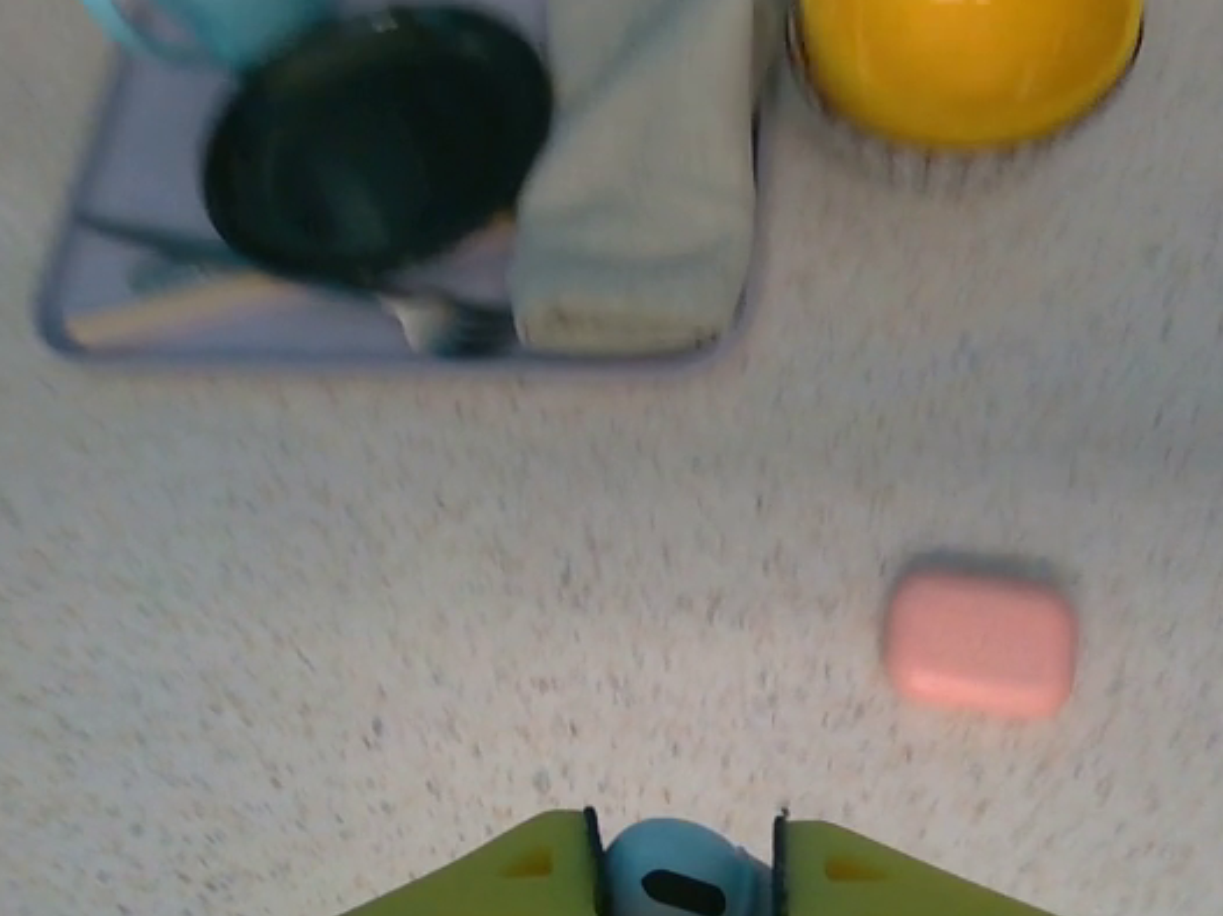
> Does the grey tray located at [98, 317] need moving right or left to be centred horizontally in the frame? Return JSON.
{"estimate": "right"}
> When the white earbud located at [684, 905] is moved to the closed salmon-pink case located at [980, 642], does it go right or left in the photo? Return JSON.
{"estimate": "right"}
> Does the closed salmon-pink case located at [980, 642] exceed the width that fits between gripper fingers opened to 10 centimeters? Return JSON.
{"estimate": false}
